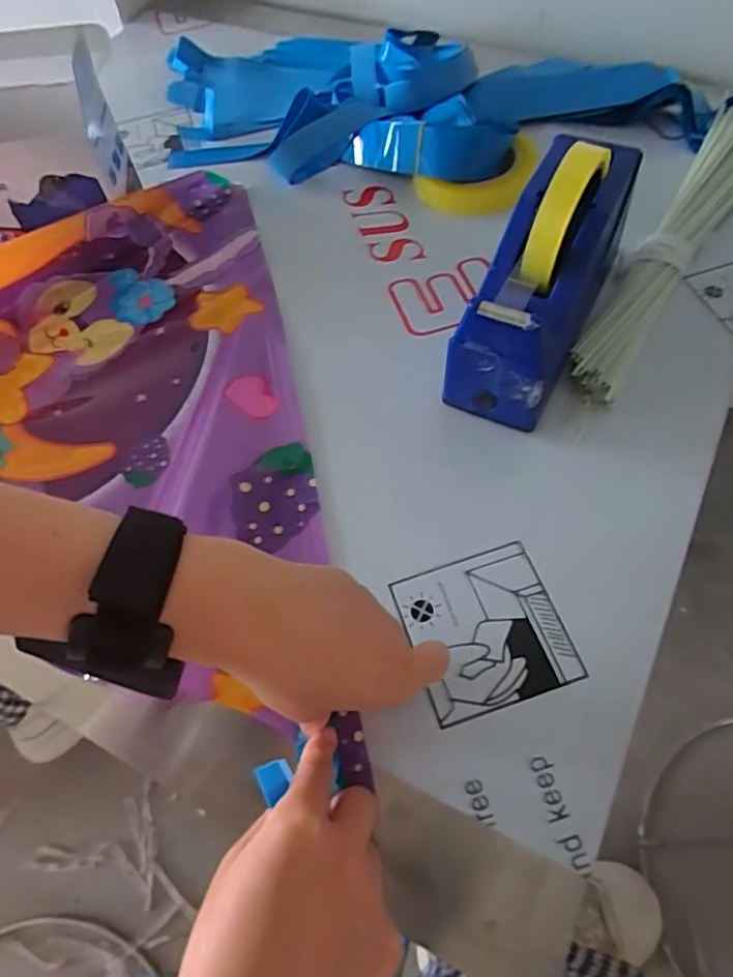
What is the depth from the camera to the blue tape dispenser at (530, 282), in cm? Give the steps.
Edge pixels: (606, 143), (477, 416)
Real size across the view ≈ 21.3 cm
Size in the image = √((606 - 477)² + (416 - 143)²) = 302 px
Focal length ≈ 620 px
Depth = focal length × real size / size in the image = 620 × 21.3 / 302 = 43.7 cm
